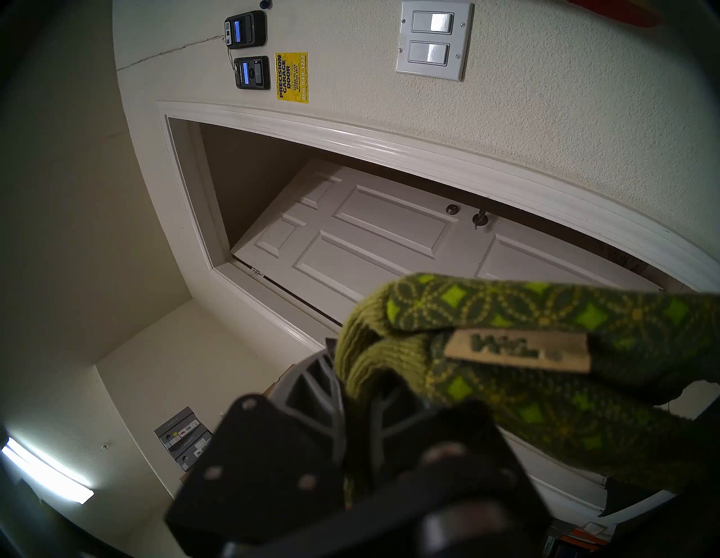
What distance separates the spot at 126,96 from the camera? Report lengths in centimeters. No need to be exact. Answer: 110 centimeters
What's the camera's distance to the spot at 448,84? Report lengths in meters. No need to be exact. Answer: 0.38 meters
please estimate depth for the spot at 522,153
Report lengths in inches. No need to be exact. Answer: 15 inches
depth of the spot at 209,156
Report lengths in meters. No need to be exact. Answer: 1.21 meters
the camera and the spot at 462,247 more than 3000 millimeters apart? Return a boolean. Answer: False
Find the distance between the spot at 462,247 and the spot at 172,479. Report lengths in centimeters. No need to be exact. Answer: 187 centimeters
